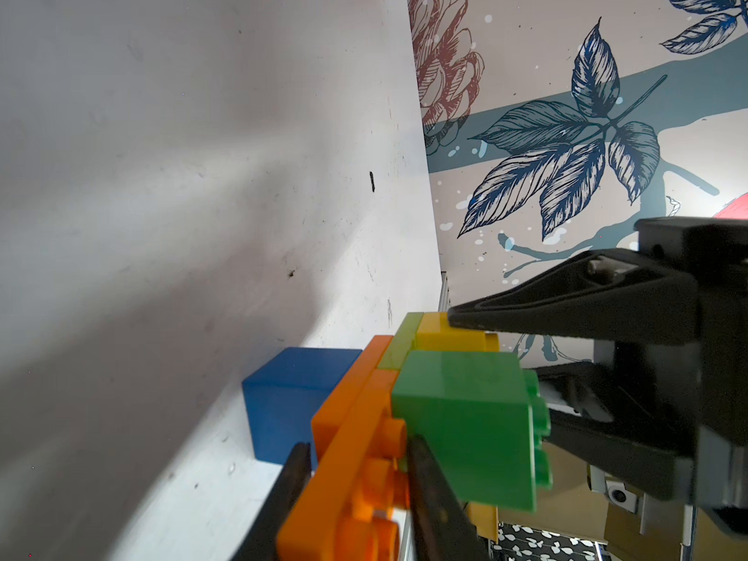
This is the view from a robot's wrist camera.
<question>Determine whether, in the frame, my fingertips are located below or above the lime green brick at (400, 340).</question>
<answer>Below</answer>
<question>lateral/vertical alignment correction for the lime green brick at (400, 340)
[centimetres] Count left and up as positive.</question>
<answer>(-1.9, +0.8)</answer>
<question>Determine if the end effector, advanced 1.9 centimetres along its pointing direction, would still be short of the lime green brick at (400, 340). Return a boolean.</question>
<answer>True</answer>
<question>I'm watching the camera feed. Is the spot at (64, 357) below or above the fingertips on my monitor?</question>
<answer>Above</answer>
